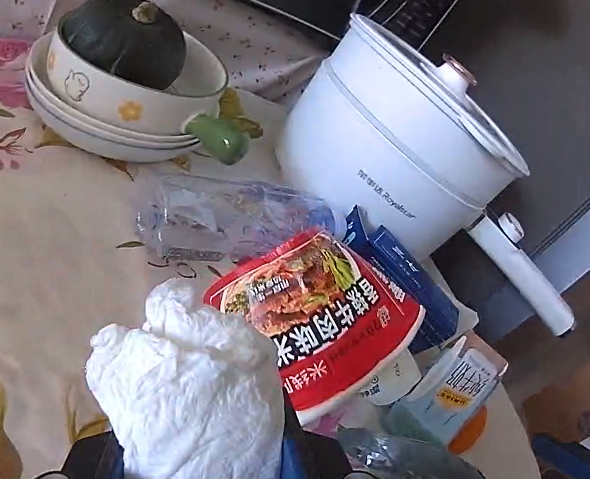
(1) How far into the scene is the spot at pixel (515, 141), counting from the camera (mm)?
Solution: approximately 596 mm
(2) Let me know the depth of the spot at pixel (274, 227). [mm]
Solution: approximately 332 mm
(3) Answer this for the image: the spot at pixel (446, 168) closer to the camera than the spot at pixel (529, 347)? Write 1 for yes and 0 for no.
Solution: 1
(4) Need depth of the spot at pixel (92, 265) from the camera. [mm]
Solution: approximately 253 mm
